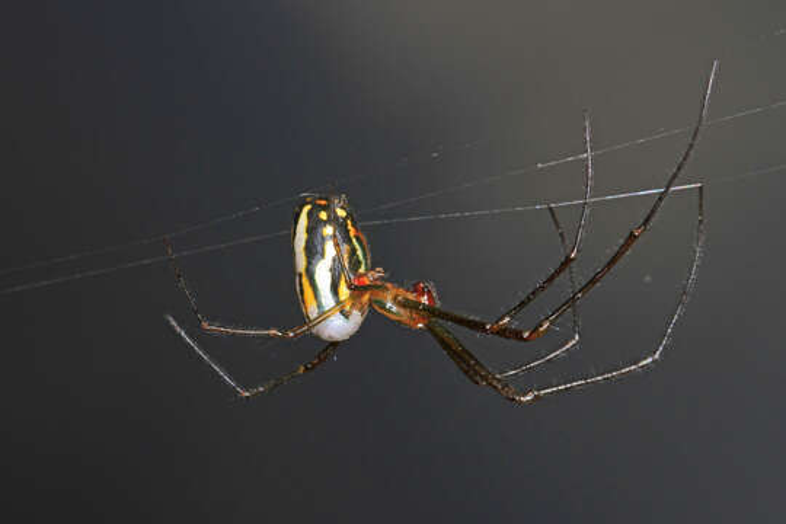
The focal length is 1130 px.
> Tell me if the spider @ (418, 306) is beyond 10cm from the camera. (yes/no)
No
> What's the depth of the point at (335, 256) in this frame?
Approximately 4.8cm
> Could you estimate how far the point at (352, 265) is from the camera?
Approximately 5.0cm
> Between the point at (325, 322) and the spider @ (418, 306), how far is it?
Approximately 0.4cm
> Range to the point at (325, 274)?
Approximately 4.8cm
